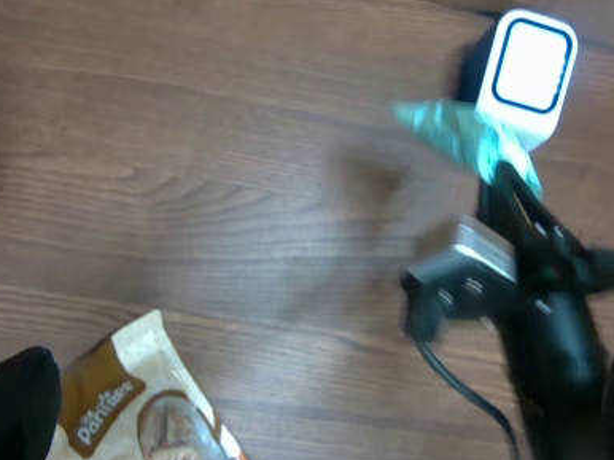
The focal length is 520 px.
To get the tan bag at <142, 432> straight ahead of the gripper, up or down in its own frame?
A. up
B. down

B

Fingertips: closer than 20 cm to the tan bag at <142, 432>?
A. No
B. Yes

A

